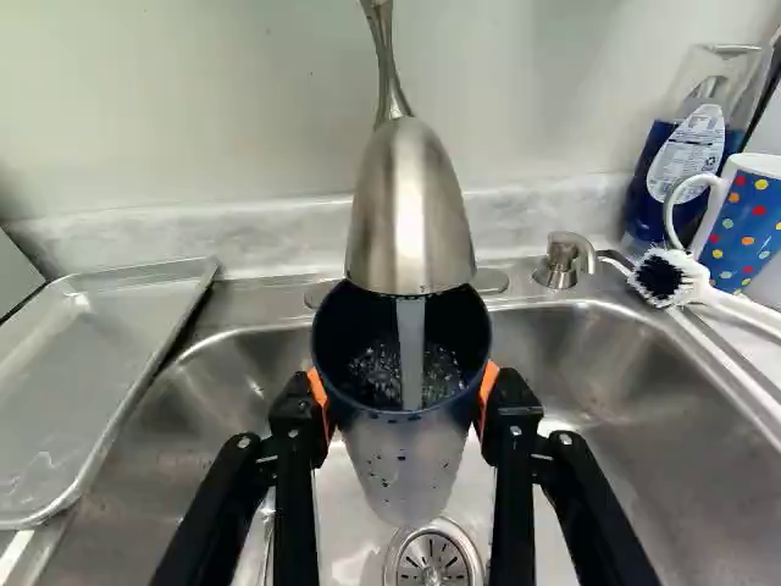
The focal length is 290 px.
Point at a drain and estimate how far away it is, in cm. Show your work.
Location: (435, 554)
Opposite edges: (388, 551), (476, 551)
Apparent span = 476 - 388 = 88 px
Actual span ≈ 10.4 cm
Distance = focal length × actual span / apparent span = 290 × 10.4 / 88 = 34.3 cm
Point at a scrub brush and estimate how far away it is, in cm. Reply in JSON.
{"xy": [668, 277], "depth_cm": 32.1}
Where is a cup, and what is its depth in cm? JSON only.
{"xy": [736, 241], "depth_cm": 30.0}
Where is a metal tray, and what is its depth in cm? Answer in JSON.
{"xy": [82, 348], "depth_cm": 33.2}
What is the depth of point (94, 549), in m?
0.20
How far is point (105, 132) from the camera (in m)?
0.33
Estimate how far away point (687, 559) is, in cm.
27.8
